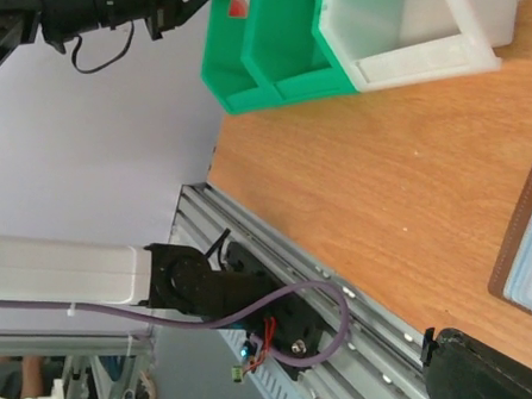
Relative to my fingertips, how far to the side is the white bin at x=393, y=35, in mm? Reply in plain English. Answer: Best guess: 156 mm to the right.
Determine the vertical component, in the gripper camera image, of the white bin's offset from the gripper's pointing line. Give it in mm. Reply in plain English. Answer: Should be 16 mm up.
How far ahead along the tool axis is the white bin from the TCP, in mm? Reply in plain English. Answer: Looks like 340 mm.
